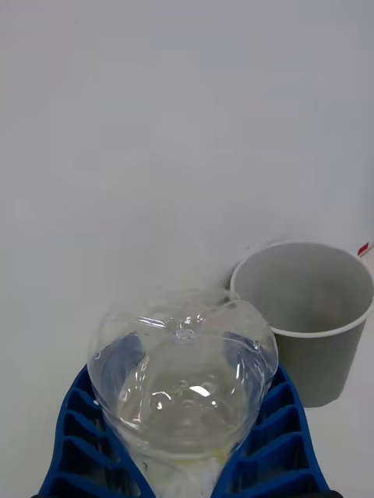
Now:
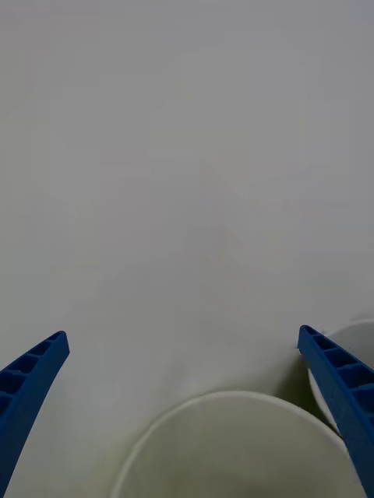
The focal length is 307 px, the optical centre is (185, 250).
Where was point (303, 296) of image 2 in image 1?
[220, 234]
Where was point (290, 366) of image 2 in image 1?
[221, 285]
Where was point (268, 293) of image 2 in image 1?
[192, 237]
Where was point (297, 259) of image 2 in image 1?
[209, 209]
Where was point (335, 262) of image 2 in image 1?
[240, 206]
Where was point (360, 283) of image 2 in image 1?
[263, 218]
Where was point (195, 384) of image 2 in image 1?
[153, 309]
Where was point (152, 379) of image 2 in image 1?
[121, 309]
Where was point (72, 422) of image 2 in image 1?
[73, 346]
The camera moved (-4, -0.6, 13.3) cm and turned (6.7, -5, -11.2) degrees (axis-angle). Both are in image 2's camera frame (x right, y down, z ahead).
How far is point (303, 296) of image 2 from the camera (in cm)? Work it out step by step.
In image 1: (220, 234)
Lens distortion: small
Corrected for the turn = (220, 234) rotated by (-6.7, 5, 11.2) degrees = (246, 280)
Parallax in x = 246 - 303 = -57 px
Pixels from centre = 246 - 185 = 61 px
Depth = (focal length · move right - pixels from centre · move ahead) / parallax = (307 · (-4) - 61 · 13.3) / (-57) = (-1228 - 811.3) / (-57) = -2039.3 / (-57) = 35.8 cm
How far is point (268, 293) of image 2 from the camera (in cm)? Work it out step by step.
In image 1: (192, 237)
Lens distortion: small
Corrected for the turn = (192, 237) rotated by (-6.7, 5, 11.2) degrees = (218, 277)
Parallax in x = 218 - 268 = -50 px
Pixels from centre = 218 - 185 = 33 px
Depth = (focal length · move right - pixels from centre · move ahead) / parallax = (307 · (-4) - 33 · 13.3) / (-50) = (-1228 - 438.9) / (-50) = -1666.9 / (-50) = 33.3 cm
